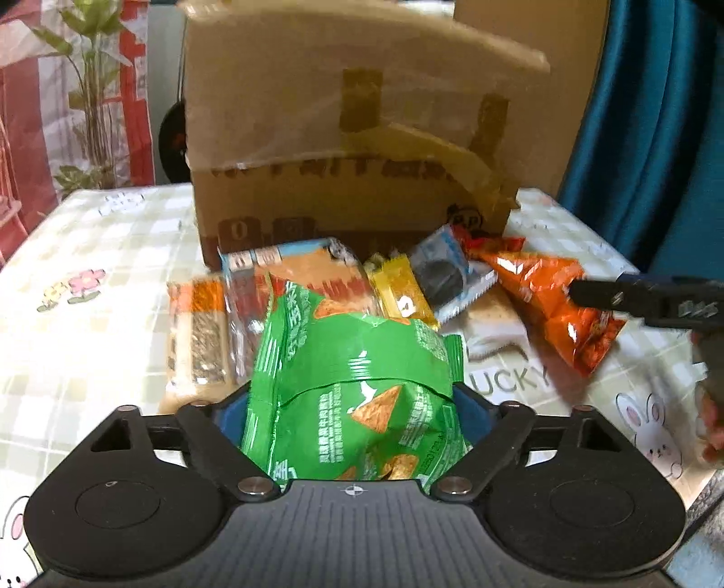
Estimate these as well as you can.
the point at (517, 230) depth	43 centimeters
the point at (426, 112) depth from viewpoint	21 centimeters
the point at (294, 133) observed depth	20 centimeters
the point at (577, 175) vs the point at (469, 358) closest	The point at (469, 358)
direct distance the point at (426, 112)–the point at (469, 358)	18 centimeters
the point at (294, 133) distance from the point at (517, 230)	35 centimeters
